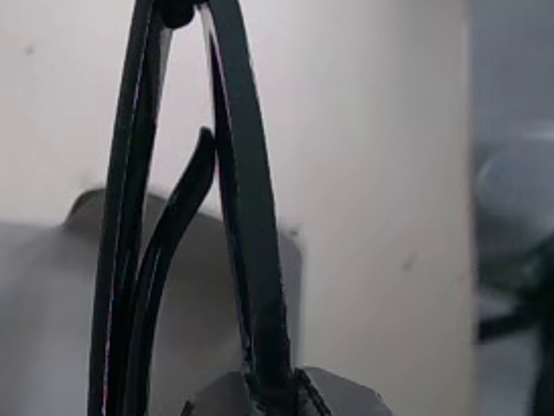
- So how much further back is the point at (33,307) than the point at (262,260), then (centimetres)? A rough figure will do. Say it as you would aloud.
- Nine centimetres
- What's the distance to the point at (132,352) from the camera position (centimetres)? A rough figure will do. Say it as you would aloud.
- Eleven centimetres
- The point at (29,218) or the point at (358,132), farther from camera?
- The point at (358,132)
- Would the point at (163,224) be more than 20 centimetres from the camera in this shot?
- Nope
- is the point at (15,272) closer than 10 centimetres to the camera
- Nope
